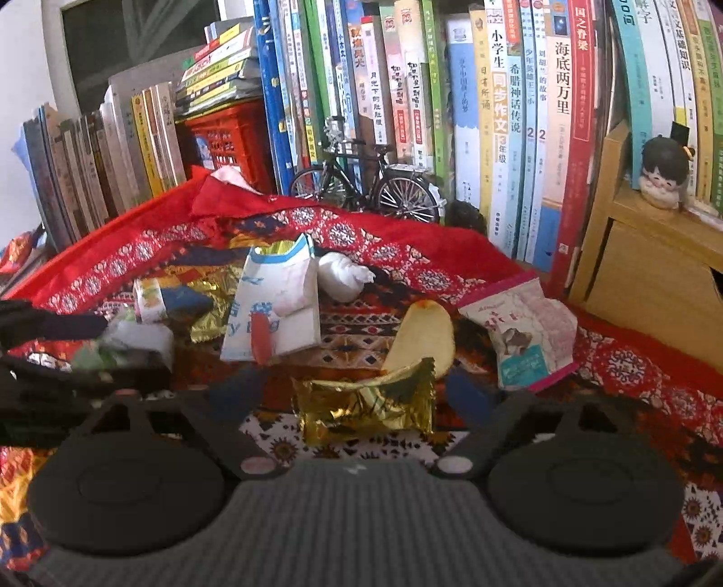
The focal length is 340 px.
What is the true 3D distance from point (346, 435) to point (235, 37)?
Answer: ~44.2 centimetres
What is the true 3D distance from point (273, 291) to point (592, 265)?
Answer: ~22.0 centimetres
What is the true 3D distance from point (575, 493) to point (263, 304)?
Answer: ~20.2 centimetres
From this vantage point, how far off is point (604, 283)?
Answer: Roughly 18.2 centimetres from the viewpoint.
